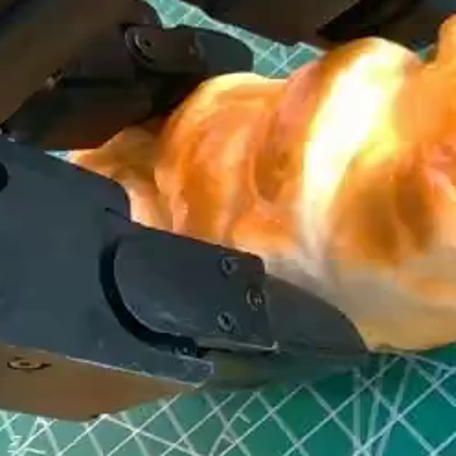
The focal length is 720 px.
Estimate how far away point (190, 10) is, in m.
0.254
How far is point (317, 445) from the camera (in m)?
0.145
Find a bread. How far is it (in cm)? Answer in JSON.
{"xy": [399, 182], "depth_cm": 11.1}
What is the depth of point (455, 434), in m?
0.133
